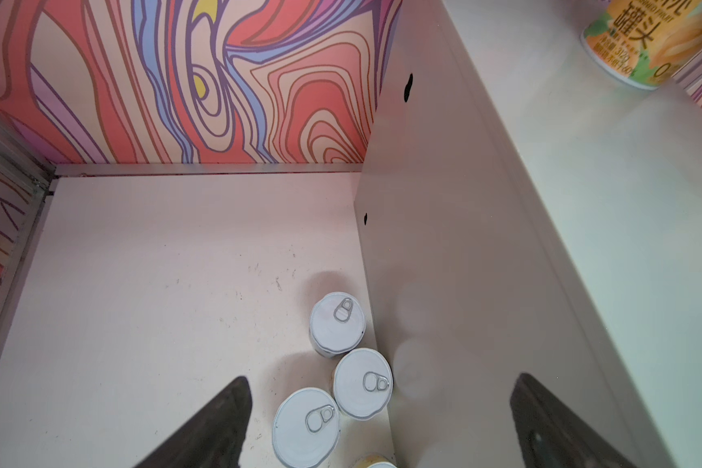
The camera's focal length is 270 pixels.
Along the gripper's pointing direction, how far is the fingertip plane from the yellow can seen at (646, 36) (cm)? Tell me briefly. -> The yellow can seen at (646, 36): 16.2 centimeters.
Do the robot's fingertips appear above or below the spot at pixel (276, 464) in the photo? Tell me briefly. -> The robot's fingertips appear above the spot at pixel (276, 464) in the photo.
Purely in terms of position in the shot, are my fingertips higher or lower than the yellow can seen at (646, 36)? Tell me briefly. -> In the shot, the fingertips appear lower than the yellow can seen at (646, 36).
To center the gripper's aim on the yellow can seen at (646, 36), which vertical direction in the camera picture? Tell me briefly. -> The gripper should go up.
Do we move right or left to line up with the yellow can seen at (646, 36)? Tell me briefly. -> I'm going with right.
